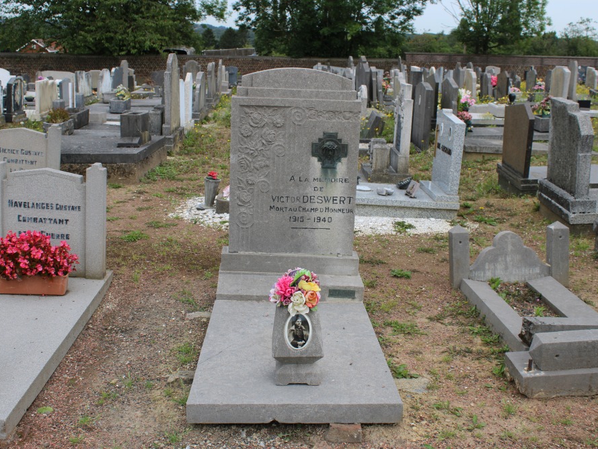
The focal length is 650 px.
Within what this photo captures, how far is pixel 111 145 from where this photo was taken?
1240 cm

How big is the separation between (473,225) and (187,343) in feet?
17.3

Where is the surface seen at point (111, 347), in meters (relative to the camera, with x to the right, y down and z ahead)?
(-1.50, 0.99, 5.23)

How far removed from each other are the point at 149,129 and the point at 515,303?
8.84 meters

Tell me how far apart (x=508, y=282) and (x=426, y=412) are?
254cm

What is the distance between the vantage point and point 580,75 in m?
34.6

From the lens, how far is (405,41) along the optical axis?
143ft

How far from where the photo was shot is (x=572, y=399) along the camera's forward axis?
4.52 m

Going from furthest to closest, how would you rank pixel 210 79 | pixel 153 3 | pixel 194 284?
pixel 153 3 → pixel 210 79 → pixel 194 284

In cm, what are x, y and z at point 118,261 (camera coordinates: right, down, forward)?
(-197, 40, 714)

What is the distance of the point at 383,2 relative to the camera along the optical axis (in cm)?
4007

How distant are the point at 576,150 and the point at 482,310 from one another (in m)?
3.74

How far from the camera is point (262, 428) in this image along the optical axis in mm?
4125

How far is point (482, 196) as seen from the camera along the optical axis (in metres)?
10.7

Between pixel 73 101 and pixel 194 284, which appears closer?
pixel 194 284

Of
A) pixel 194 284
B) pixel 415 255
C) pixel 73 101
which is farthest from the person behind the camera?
pixel 73 101

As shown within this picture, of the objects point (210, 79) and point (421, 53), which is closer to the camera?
point (210, 79)

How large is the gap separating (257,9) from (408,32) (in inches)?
392

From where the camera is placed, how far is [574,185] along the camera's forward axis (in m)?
8.63

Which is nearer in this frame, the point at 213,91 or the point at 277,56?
the point at 213,91

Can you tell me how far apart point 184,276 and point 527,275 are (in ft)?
11.4

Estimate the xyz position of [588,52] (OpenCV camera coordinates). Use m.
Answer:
(20.74, -12.32, 46.73)

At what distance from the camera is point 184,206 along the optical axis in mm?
9702
